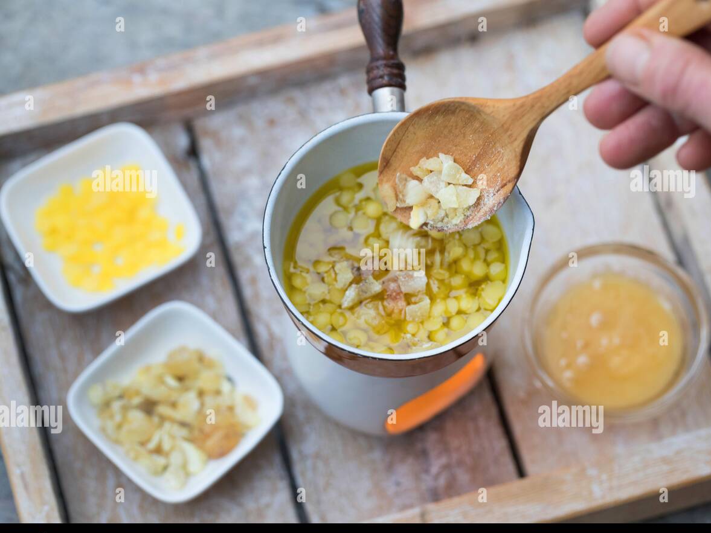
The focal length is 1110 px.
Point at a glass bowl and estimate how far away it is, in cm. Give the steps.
Location: (641, 273)
Endpoints: (538, 286), (707, 345)
Apparent size = √((707 − 538)² + (345 − 286)²) = 179 px
Actual size ≈ 8.8 cm
Depth = focal length × actual size / apparent size = 1110 × 8.8 / 179 = 54.6 cm
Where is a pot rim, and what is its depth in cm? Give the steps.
Location: (324, 335)
Endpoints: (276, 177), (476, 335)
Apparent size = √((476 − 276)² + (335 − 177)²) = 255 px
Actual size ≈ 9.5 cm
Depth = focal length × actual size / apparent size = 1110 × 9.5 / 255 = 41.4 cm
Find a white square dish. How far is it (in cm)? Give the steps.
Location: (154, 349)
Endpoints: (68, 398), (277, 382)
Apparent size = √((277 − 68)² + (398 − 382)²) = 210 px
Actual size ≈ 10.2 cm
Depth = focal length × actual size / apparent size = 1110 × 10.2 / 210 = 53.9 cm
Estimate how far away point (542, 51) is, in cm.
57.6
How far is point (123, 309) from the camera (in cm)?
55.6
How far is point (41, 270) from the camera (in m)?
0.54
